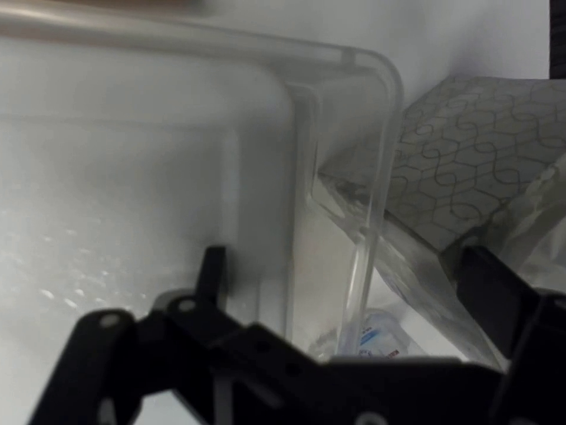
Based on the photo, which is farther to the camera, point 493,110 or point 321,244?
point 321,244

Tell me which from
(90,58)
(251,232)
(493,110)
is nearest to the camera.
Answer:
(90,58)

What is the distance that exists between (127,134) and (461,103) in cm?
18.7

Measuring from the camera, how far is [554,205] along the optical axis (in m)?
0.172

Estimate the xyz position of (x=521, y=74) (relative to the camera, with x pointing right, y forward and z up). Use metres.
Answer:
(0.169, 0.317, 0.098)

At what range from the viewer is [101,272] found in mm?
148

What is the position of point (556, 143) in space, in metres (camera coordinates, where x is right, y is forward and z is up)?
(0.106, 0.174, 0.027)

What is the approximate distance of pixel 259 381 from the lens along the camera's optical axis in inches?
3.26

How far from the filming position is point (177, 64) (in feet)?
0.442

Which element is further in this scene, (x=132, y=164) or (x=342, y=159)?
(x=342, y=159)

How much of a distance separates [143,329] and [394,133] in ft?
0.643

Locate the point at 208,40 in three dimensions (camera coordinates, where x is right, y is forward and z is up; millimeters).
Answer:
(-42, 242, 97)

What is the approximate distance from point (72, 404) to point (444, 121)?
0.724 ft

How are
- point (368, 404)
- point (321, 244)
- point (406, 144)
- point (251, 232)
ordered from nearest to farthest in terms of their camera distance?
1. point (368, 404)
2. point (251, 232)
3. point (406, 144)
4. point (321, 244)

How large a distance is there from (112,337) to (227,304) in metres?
0.065

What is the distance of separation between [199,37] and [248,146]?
12.5 centimetres

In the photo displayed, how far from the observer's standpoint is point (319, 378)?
81 millimetres

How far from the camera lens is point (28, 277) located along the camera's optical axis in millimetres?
142

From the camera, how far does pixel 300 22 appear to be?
0.844 feet

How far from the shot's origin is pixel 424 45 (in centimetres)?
28.6

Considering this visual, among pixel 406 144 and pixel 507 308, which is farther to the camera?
pixel 406 144

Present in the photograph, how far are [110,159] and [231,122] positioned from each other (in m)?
0.041

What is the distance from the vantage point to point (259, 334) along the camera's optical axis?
0.313 feet
